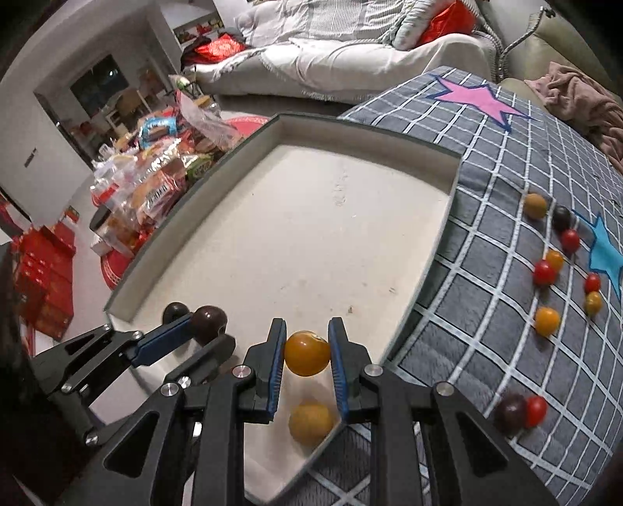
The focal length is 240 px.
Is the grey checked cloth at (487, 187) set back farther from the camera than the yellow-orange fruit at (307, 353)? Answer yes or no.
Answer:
Yes.
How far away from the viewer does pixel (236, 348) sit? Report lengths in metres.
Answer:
0.157m.
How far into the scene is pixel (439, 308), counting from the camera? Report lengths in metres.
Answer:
0.142m.
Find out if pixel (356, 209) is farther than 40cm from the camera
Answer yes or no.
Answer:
No.
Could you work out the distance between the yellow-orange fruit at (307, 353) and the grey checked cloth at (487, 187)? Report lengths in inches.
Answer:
8.8in.
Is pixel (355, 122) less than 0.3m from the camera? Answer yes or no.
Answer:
Yes.
